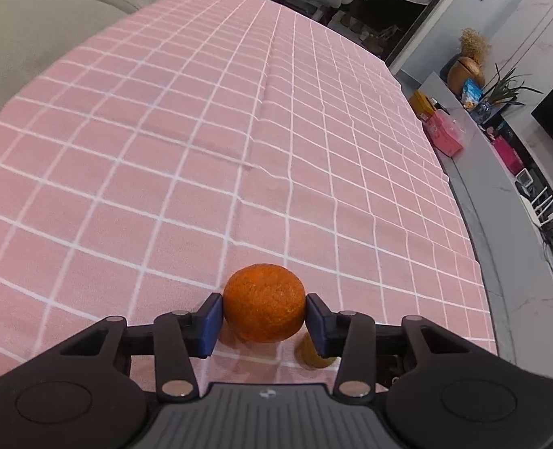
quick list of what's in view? orange fruit, small yellowish round object, pink checked cloth, black gripper, potted plant, pink container
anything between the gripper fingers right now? Yes, a round orange fruit is between the two black fingers.
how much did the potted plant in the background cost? Can't tell, a photo doesn't show what the plant cost.
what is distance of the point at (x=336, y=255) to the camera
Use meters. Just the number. 0.243
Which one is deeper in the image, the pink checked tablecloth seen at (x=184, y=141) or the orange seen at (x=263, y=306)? pink checked tablecloth
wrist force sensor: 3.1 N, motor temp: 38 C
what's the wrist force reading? The wrist force sensor reads 3.1 N.
